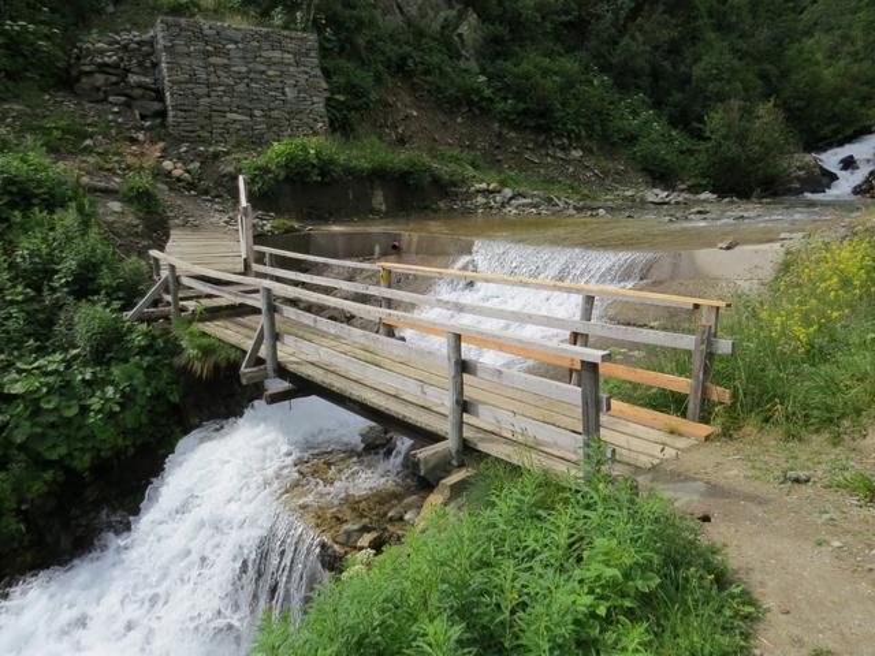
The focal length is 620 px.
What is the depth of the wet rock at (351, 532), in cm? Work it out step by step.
Endpoints: (340, 544), (363, 522)
Actual size ≈ 24.1 cm
Apparent size = sqrt((363 - 340)^2 + (544 - 522)^2) = 32 px
Distance from the camera = focal length * actual size / apparent size = 620 * 24.1 / 32 = 466.9 cm
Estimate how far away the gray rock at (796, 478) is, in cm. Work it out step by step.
Endpoints: (784, 476), (811, 479)
Actual size ≈ 16.6 cm
Apparent size = sqrt((811 - 784)^2 + (479 - 476)^2) = 27 px
Distance from the camera = focal length * actual size / apparent size = 620 * 16.6 / 27 = 381.2 cm
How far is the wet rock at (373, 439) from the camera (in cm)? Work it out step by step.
Endpoints: (359, 436), (392, 436)
Actual size ≈ 33.2 cm
Apparent size = 392 - 359 = 33 px
Distance from the camera = focal length * actual size / apparent size = 620 * 33.2 / 33 = 623.8 cm
